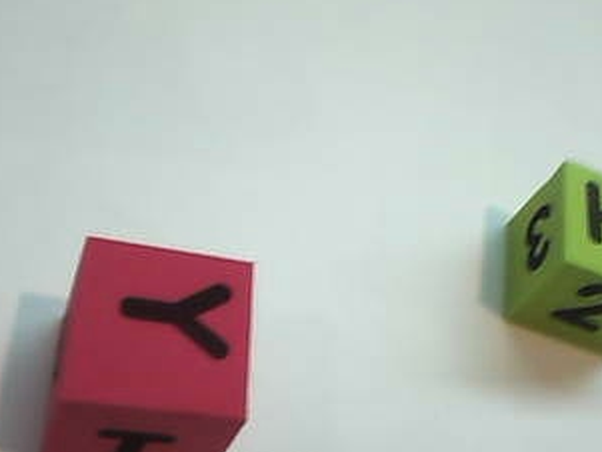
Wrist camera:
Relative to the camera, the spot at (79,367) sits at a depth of 25 centimeters.
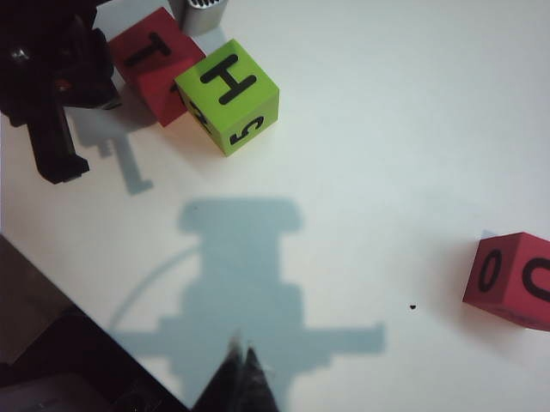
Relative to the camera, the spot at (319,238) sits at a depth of 30 centimeters.
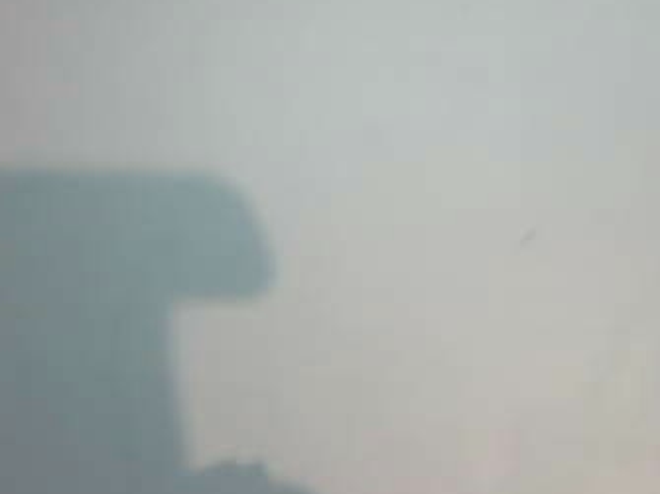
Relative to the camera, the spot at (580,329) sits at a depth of 18 centimeters.
